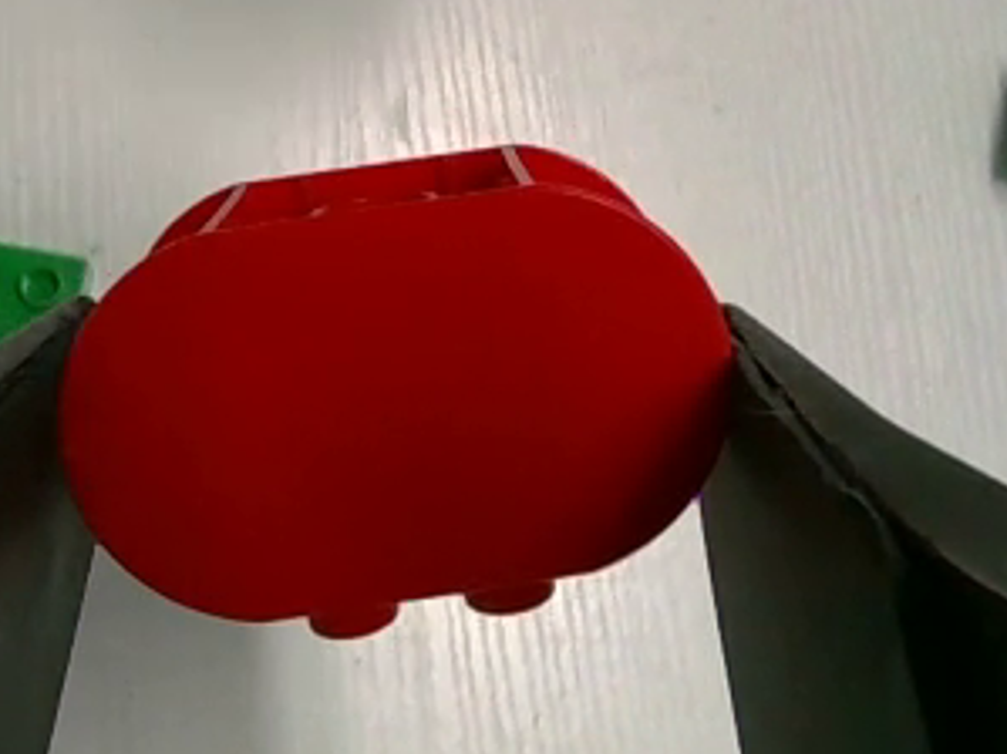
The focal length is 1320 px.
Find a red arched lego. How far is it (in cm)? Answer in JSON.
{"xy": [388, 385], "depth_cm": 12.2}
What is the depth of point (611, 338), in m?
0.123
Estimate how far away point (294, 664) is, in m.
0.296
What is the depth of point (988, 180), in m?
0.352
